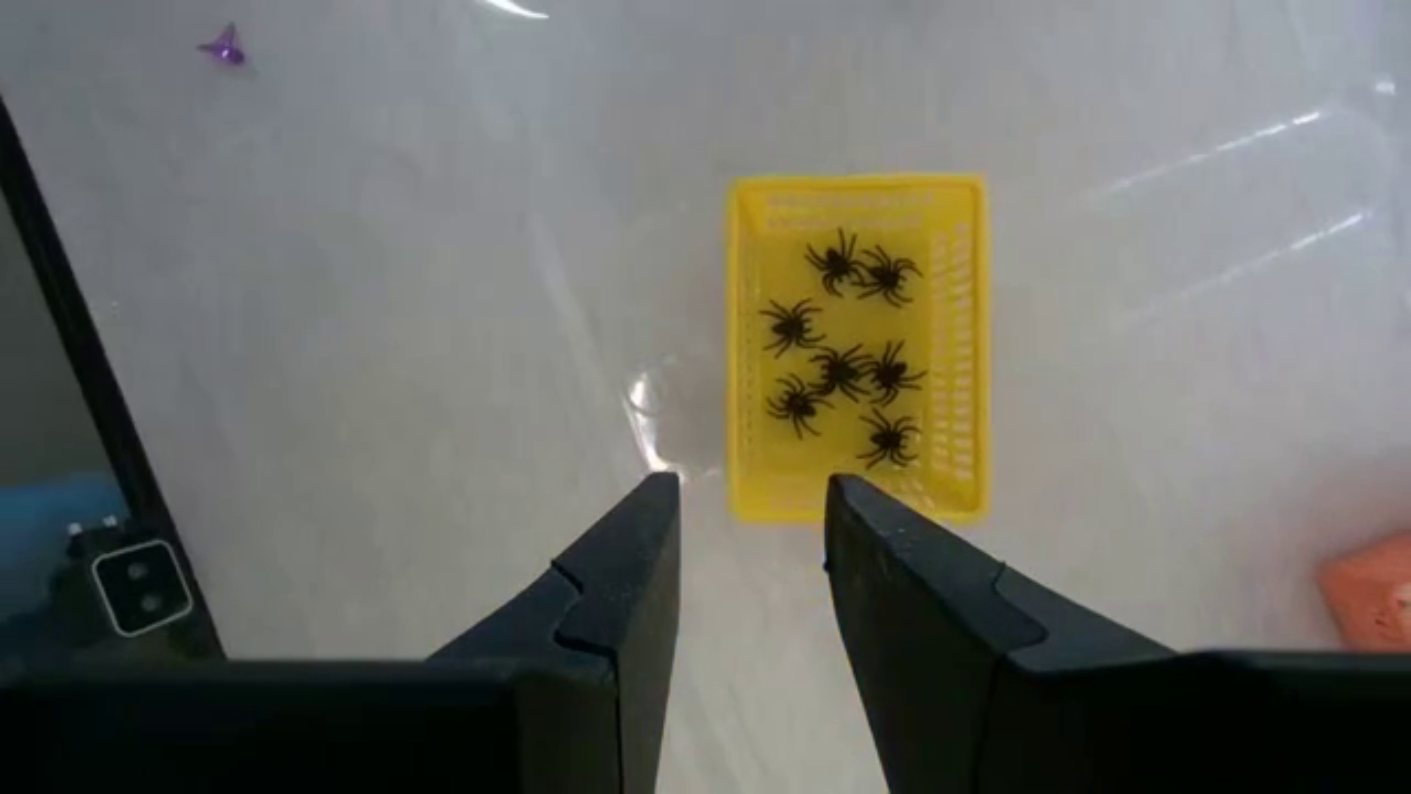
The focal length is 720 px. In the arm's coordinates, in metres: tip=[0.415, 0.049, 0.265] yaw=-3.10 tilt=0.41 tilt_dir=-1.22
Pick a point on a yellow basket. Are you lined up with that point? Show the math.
Yellow basket: at (854, 250)
Where the gripper would land: (788, 445)
Offset right in the picture: about 0.034 m
Offset up in the picture: about 0.100 m
Picture right, in the arm's axes = (cos(yaw), sin(yaw)) = (cos(-3.10), sin(-3.10)) = (-0.999, -0.042)
Picture up, in the arm's axes = (-sin(yaw), cos(yaw)) = (0.042, -0.999)
Move = offset right * picture right + offset up * picture up = 0.034 * (-0.999, -0.042) + 0.100 * (0.042, -0.999) = (-0.030, -0.101) m
Goal = tip + move = (0.415, 0.049) + (-0.030, -0.101) = (0.385, -0.052) m
Distance to move = sqrt((-0.030)^2 + (-0.101)^2) = 0.105 m
Lined up (within 0.02 m)? 0.105 >= 0.02, so no
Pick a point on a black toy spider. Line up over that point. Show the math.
Black toy spider: at (790, 327)
Where the gripper would land: (788, 445)
Offset right in the picture: about 0.001 m
Offset up in the picture: about 0.060 m
Picture right, in the arm's axes = (cos(yaw), sin(yaw)) = (cos(-3.10), sin(-3.10)) = (-0.999, -0.042)
Picture up, in the arm's axes = (-sin(yaw), cos(yaw)) = (0.042, -0.999)
Move = offset right * picture right + offset up * picture up = 0.001 * (-0.999, -0.042) + 0.060 * (0.042, -0.999) = (0.002, -0.060) m
Goal = tip + move = (0.415, 0.049) + (0.002, -0.060) = (0.417, -0.011) m
Distance to move = sqrt(0.002^2 + (-0.060)^2) = 0.060 m
Lined up already (within 0.02 m)? 0.060 >= 0.02, so no
